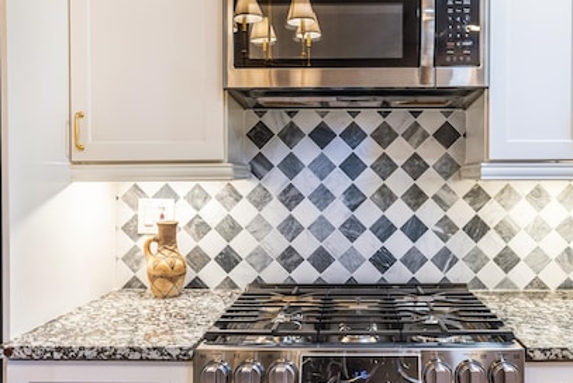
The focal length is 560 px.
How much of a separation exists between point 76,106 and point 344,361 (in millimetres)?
1103

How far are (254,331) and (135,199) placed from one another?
87cm

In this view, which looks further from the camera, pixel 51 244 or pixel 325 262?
pixel 325 262

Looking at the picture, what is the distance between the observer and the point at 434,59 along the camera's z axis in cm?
161

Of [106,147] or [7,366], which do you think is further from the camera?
[106,147]

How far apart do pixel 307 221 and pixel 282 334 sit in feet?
2.14

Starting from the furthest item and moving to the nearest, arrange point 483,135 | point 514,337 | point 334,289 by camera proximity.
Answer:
point 334,289, point 483,135, point 514,337

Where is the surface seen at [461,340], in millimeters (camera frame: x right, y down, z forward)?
(448, 381, 1390)

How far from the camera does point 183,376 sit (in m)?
1.42

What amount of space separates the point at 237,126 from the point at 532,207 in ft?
3.59

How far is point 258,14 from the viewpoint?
65.1 inches

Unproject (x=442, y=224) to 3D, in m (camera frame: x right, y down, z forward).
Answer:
(0.58, 0.12, 2.00)

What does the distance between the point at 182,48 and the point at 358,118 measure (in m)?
0.67

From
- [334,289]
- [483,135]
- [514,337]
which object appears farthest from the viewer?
[334,289]

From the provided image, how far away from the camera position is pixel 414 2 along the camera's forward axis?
1.61m

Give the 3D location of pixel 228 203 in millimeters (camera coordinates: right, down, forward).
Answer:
(-208, 44, 2084)

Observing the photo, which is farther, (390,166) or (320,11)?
(390,166)

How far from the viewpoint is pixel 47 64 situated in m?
1.66

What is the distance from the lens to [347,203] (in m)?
2.04

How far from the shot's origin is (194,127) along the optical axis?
173 cm

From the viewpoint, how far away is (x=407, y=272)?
6.62ft

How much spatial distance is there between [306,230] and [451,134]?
64cm

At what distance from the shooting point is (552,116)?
1598mm
